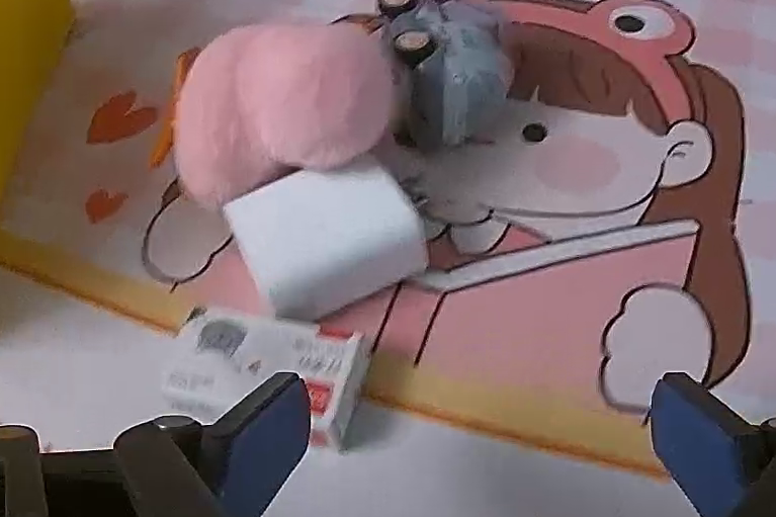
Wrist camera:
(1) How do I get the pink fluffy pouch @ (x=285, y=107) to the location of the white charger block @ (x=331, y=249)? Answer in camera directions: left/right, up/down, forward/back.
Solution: 1.5cm to the right, 4.2cm down, 0.5cm back
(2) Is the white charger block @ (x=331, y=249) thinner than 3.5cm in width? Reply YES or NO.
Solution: NO
